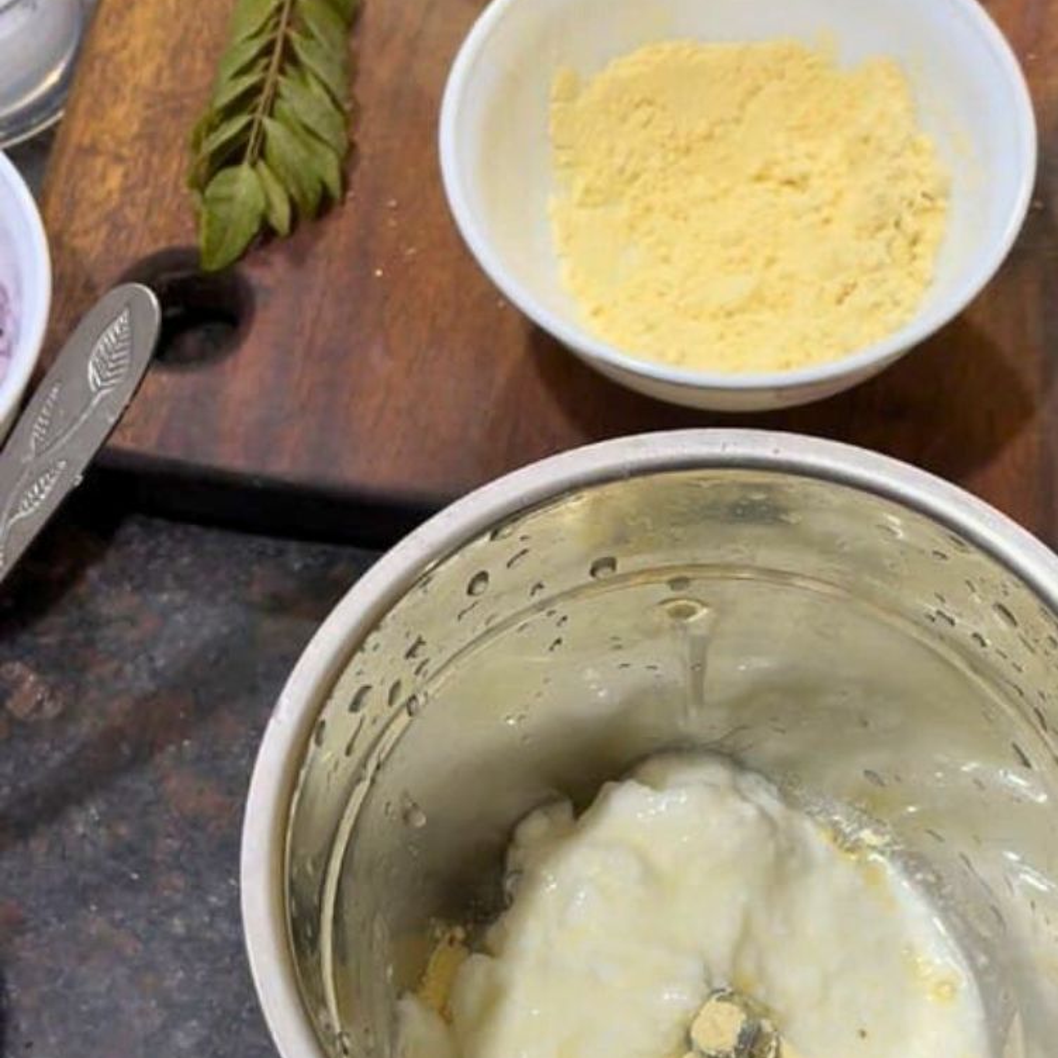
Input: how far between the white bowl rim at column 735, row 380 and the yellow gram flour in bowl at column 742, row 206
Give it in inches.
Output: They're about 2.3 inches apart.
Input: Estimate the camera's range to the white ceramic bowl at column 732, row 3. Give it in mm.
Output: It's 587 millimeters away.
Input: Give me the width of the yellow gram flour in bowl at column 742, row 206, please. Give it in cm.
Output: Around 7.9 centimeters, I'd say.
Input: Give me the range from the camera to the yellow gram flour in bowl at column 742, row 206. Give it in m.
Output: Roughly 0.569 meters.
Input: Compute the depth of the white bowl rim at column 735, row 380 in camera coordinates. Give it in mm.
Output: The camera is 523 millimeters from the white bowl rim at column 735, row 380.
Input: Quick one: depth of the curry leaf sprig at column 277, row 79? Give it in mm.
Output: Roughly 568 millimeters from the viewpoint.
